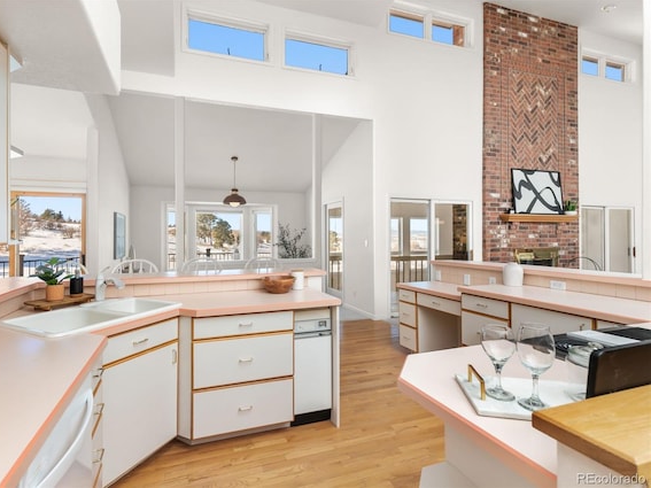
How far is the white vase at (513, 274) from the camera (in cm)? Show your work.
Edges: (513, 262), (513, 286)
Real size ≈ 22.2 cm
Size in pixels = 286 - 262 = 24 px
Focal length ≈ 350 px
Depth = focal length · real size / size in pixels = 350 · 22.2 / 24 = 323.8 cm
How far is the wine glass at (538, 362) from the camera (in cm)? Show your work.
Edges: (534, 323), (537, 410)
Real size ≈ 24.1 cm
Size in pixels = √((537 - 534)² + (410 - 323)²) = 87 px
Depth = focal length · real size / size in pixels = 350 · 24.1 / 87 = 97.0 cm
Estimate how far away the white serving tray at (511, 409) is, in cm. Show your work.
Edges: (456, 381), (581, 389)
Real size ≈ 35.6 cm
Size in pixels = √((581 - 456)² + (389 - 381)²) = 125 px
Depth = focal length · real size / size in pixels = 350 · 35.6 / 125 = 99.7 cm
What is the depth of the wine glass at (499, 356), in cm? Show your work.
Edges: (498, 325), (498, 400)
Real size ≈ 22.3 cm
Size in pixels = 400 - 325 = 75 px
Depth = focal length · real size / size in pixels = 350 · 22.3 / 75 = 104.1 cm
